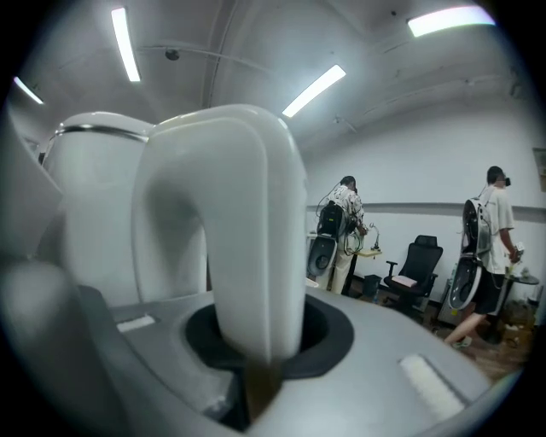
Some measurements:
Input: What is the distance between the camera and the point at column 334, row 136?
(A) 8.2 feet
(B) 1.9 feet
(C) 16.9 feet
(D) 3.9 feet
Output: A
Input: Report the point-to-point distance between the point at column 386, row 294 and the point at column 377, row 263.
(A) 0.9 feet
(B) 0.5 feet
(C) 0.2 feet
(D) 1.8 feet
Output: D
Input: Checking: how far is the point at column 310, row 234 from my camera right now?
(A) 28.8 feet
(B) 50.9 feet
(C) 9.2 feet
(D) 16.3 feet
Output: C
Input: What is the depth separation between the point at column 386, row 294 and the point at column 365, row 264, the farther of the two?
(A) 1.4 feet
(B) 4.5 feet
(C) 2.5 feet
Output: A
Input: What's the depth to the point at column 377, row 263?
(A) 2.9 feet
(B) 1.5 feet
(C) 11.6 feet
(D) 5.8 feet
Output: D
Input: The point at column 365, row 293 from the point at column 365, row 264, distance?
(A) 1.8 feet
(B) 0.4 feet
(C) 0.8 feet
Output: A
